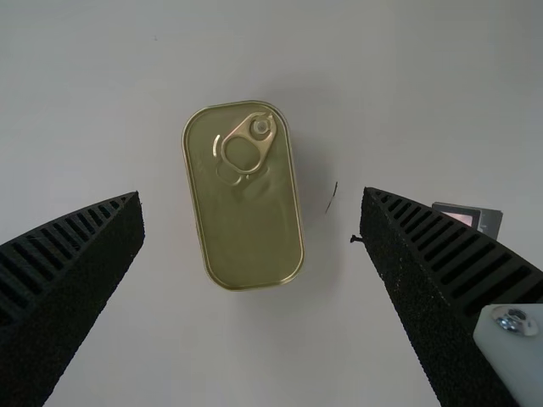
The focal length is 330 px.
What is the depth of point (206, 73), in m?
0.220
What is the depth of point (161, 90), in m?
0.221
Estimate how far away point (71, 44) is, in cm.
21.6
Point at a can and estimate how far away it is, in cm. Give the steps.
Pixel: (236, 143)
Edges: (230, 104), (256, 288)
Size in the image = √((256 - 230)² + (288 - 104)²) = 186 px
Physical size ≈ 10.2 cm
Distance from the camera = focal length · physical size / size in the image = 330 · 10.2 / 186 = 18.1 cm
